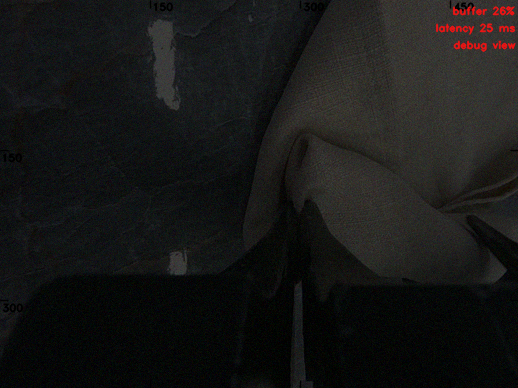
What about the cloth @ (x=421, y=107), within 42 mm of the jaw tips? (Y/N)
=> N
